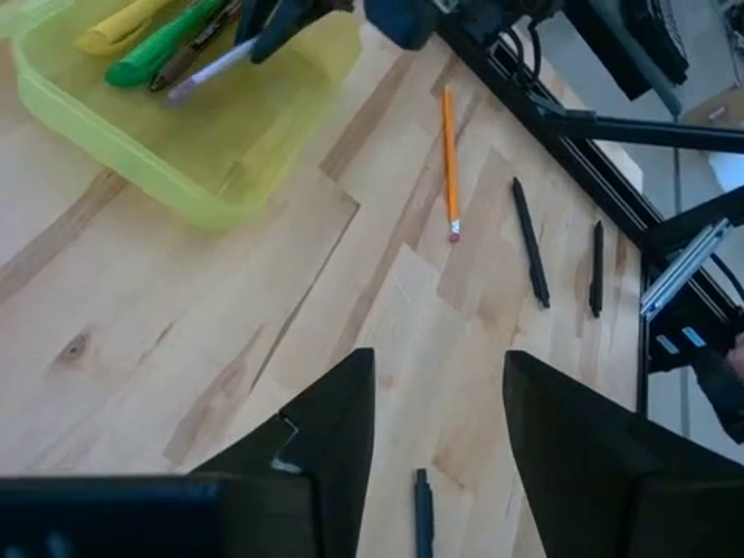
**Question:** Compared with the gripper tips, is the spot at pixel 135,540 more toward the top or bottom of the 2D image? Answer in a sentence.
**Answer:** The spot at pixel 135,540 is nearer the bottom of the 2D image than the gripper tips.

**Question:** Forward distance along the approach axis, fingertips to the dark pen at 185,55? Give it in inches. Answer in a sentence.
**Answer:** Along the tool axis, the dark pen at 185,55 sits beyond the tool tip by 10.3 in.

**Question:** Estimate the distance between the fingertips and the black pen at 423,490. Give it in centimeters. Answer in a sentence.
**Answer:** The black pen at 423,490 lies roughly 23.9 cm from the fingertips.

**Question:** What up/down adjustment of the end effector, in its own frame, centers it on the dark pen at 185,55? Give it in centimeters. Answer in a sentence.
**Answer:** The up/down offset of the dark pen at 185,55 from the tool axis, in gripper coordinates, is 8.5 cm up.

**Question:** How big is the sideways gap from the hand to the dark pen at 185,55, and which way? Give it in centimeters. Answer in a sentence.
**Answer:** With respect to the gripper tips, the lateral displacement of the dark pen at 185,55 is 14.8 cm to the left.

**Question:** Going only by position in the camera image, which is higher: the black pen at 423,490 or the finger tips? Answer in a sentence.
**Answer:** In the camera image, the finger tips appear higher than the black pen at 423,490.

